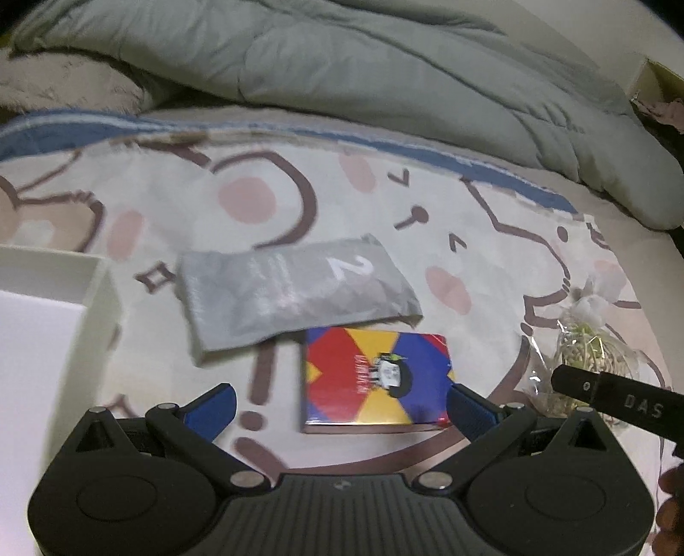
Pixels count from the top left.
- nearest pick (the surface at (299, 119), the surface at (355, 279)): The surface at (355, 279).
- estimated depth of the surface at (372, 41): 370mm.
- the surface at (119, 314) or the surface at (404, 208) in front: The surface at (119, 314).
- distance from the surface at (299, 119) to the surface at (355, 279): 325mm.
- the surface at (222, 211) camera depth: 224mm.
- distance camera to the surface at (316, 516): 50mm.
